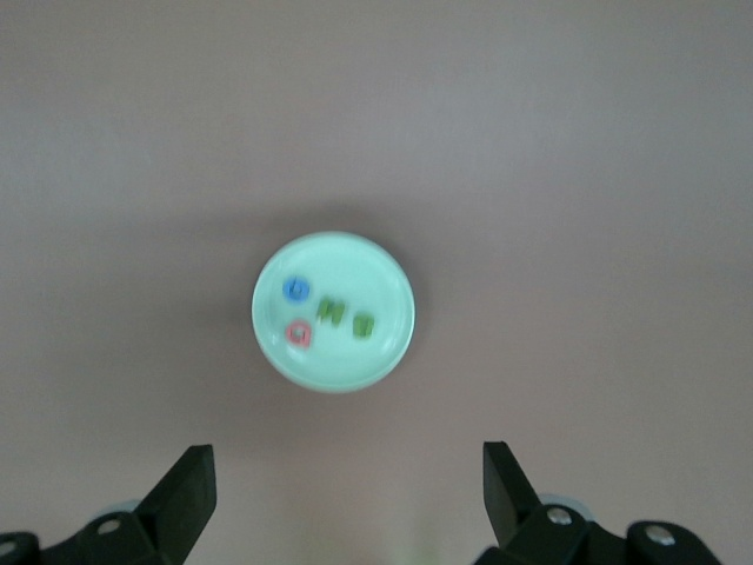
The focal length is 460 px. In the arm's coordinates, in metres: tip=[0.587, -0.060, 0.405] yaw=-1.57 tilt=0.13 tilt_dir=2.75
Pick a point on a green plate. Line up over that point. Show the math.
Green plate: at (377, 278)
Where the gripper would land: (382, 257)
Gap right in the picture: about -0.007 m
Gap up in the picture: about -0.028 m
Picture right, in the arm's axes = (cos(yaw), sin(yaw)) = (cos(-1.57), sin(-1.57)) = (0.001, -1.000)
Picture up, in the arm's axes = (-sin(yaw), cos(yaw)) = (1.000, 0.001)
Move = gap right * picture right + gap up * picture up = -0.007 * (0.001, -1.000) + (-0.028) * (1.000, 0.001) = (-0.028, 0.007) m
New position = tip + move = (0.587, -0.060) + (-0.028, 0.007) = (0.559, -0.053) m
Length of the move = sqrt((-0.028)^2 + 0.007^2) = 0.029 m
Lined up already (within 0.02 m)? 0.029 >= 0.02, so no
